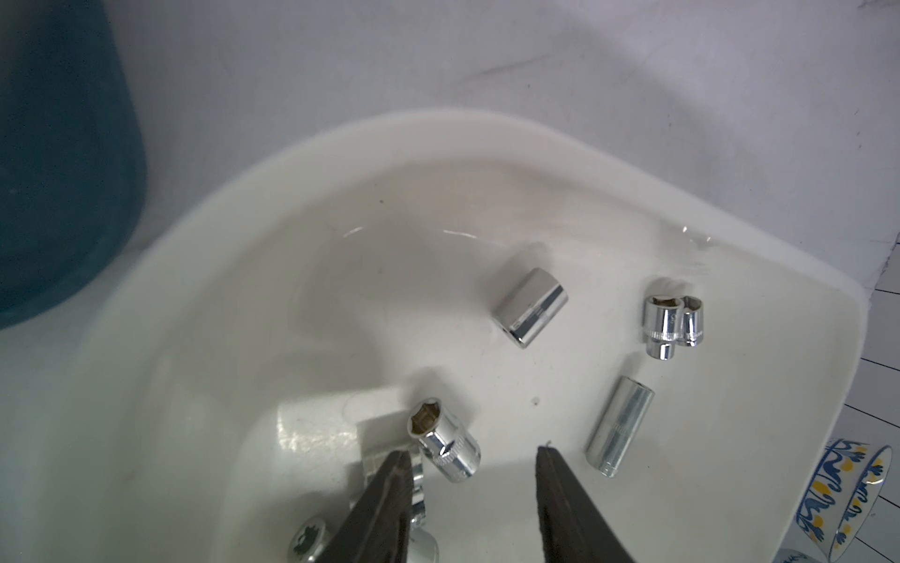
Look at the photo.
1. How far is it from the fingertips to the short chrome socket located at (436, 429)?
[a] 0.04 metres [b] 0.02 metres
b
